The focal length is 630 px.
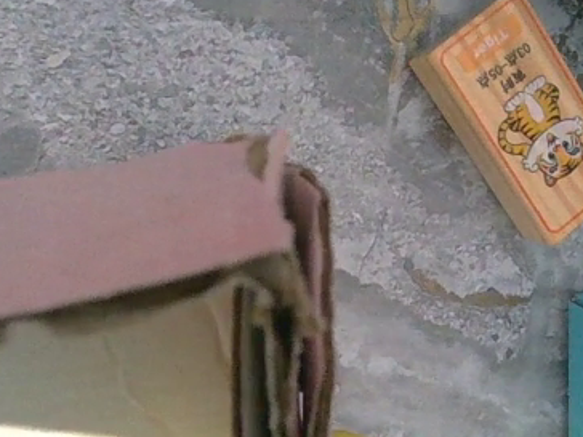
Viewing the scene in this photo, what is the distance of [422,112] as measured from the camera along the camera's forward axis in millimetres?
165

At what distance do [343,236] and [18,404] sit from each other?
90 mm

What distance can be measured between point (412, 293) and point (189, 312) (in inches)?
2.37

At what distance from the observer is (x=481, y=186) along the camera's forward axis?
0.170 meters

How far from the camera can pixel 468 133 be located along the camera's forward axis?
159 mm

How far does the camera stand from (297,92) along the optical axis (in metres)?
0.158

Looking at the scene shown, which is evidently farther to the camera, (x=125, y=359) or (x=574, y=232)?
(x=574, y=232)

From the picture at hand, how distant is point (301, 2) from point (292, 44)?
10 mm

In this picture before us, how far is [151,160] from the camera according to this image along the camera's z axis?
0.151 m

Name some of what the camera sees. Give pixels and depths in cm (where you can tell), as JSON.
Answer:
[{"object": "pink outer wall", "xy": [24, 240]}, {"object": "tiger", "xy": [522, 112], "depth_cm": 15.5}]

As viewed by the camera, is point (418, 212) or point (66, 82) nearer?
point (66, 82)

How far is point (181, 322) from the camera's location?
0.500 feet

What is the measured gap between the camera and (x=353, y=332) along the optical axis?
0.167 m

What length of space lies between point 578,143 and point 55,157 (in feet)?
0.424

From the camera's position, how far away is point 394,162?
0.165 meters

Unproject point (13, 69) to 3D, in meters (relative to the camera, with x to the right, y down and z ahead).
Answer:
(-0.064, -0.034, 0.144)

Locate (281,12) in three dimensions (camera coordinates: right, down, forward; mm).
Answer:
(-3, -51, 155)
